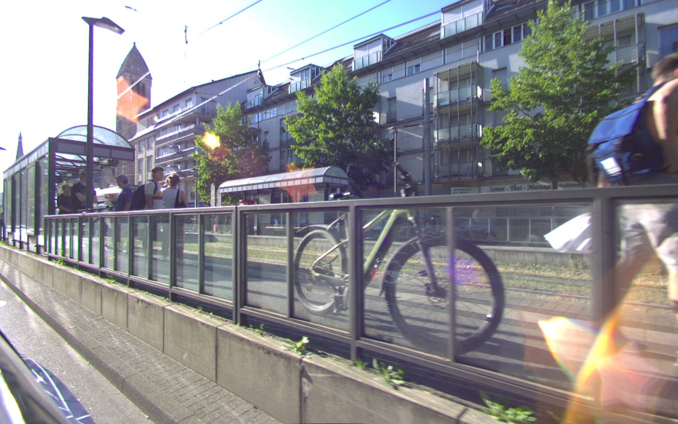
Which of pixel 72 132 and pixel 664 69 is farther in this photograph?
pixel 72 132

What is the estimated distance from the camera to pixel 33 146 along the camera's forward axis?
9.16 metres

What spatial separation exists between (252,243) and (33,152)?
9.11m

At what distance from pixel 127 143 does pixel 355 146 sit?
22363 millimetres

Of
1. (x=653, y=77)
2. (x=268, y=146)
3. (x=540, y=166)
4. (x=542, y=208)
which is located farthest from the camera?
(x=268, y=146)

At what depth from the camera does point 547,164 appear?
2007 centimetres

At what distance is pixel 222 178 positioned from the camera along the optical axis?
122 ft

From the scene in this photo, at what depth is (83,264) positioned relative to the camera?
20.6 feet

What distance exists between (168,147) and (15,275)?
50096mm

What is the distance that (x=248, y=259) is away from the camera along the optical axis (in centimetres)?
997

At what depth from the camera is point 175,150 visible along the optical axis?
2044 inches

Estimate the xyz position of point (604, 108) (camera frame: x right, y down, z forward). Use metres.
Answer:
(1.68, -0.62, 2.19)

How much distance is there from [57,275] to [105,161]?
535 cm

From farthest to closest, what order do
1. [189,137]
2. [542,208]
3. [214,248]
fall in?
[189,137] > [542,208] > [214,248]

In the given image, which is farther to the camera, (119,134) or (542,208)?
(542,208)

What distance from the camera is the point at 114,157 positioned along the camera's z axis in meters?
9.10

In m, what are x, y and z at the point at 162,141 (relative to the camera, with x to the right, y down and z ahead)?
(-25.91, -10.24, 53.42)

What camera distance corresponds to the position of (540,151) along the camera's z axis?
21.6 meters

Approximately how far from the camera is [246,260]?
9614 mm

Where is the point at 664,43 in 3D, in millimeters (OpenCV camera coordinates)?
(1901, -934, 2023)

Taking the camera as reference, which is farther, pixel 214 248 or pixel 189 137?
pixel 189 137

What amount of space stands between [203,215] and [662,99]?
129 inches

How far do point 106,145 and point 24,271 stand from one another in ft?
11.9
